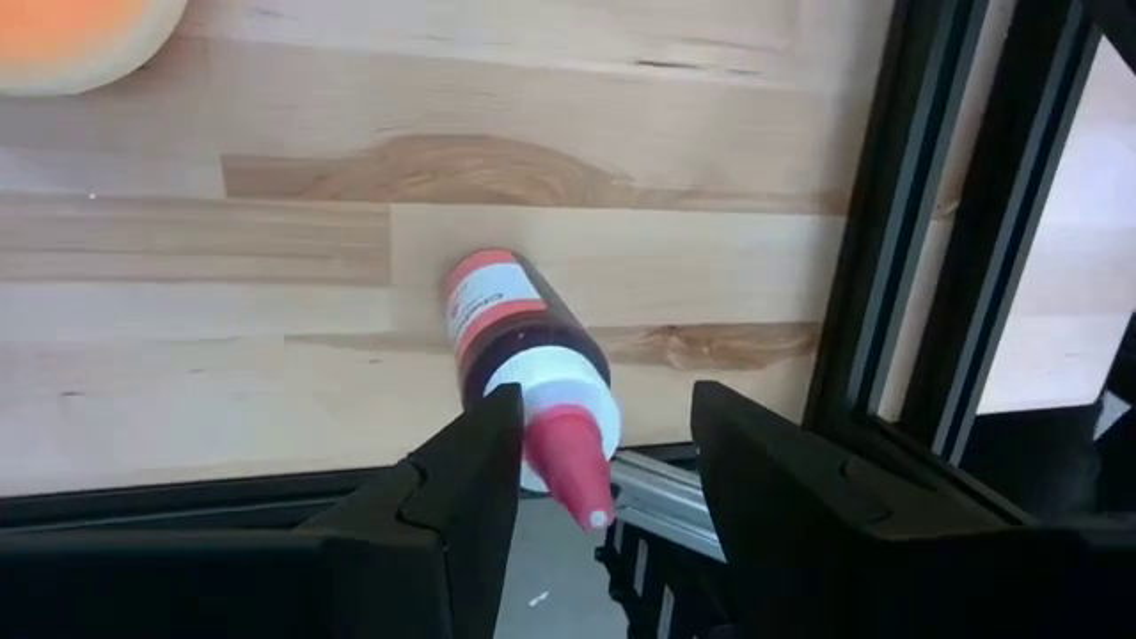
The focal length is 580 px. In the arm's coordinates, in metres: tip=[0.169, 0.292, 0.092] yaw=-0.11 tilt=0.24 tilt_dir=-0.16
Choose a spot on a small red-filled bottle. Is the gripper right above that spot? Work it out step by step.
Small red-filled bottle: at (522, 343)
Where the gripper would land: (603, 387)
Gap right in the picture ≈ -0.014 m
Gap up in the picture ≈ 0.005 m
Picture right, in the arm's axes = (cos(yaw), sin(yaw)) = (cos(-0.11), sin(-0.11)) = (0.994, -0.110)
Picture up, in the arm's axes = (-sin(yaw), cos(yaw)) = (0.110, 0.994)
Move = gap right · picture right + gap up · picture up = -0.014 · (0.994, -0.110) + 0.005 · (0.110, 0.994) = (-0.013, 0.007) m
Goal = tip + move = (0.169, 0.292) + (-0.013, 0.007) = (0.156, 0.299) m
Distance to move = √((-0.013)² + 0.007²) = 0.015 m
Lined up (within 0.02 m)? 0.015 < 0.02, so yes
